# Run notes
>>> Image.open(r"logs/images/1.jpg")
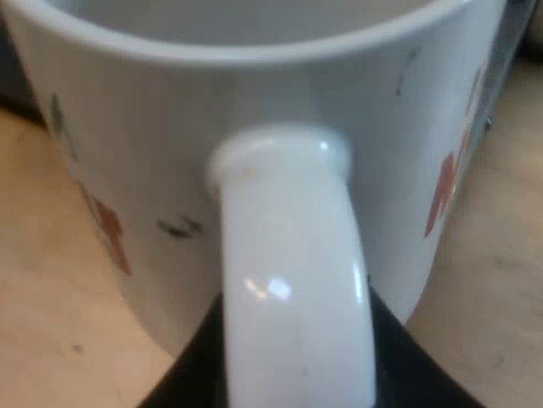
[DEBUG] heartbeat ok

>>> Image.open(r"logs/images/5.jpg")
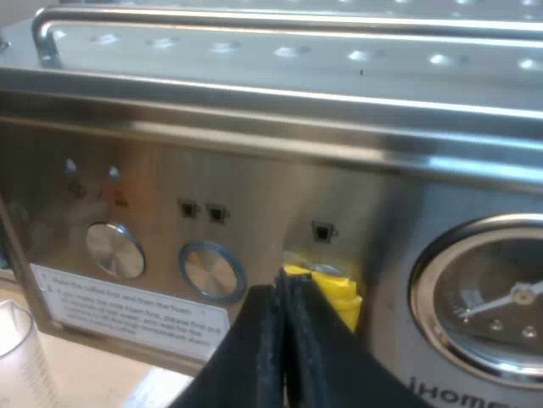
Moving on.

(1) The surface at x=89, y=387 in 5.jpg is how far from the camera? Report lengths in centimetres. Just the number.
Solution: 45.1
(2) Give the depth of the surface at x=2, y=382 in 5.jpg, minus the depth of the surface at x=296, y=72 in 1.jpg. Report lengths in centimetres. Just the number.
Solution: 30.9
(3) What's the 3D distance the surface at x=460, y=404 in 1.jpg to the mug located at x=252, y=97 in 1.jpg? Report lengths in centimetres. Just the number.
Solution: 4.8
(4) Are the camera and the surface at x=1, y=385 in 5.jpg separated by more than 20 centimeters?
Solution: Yep
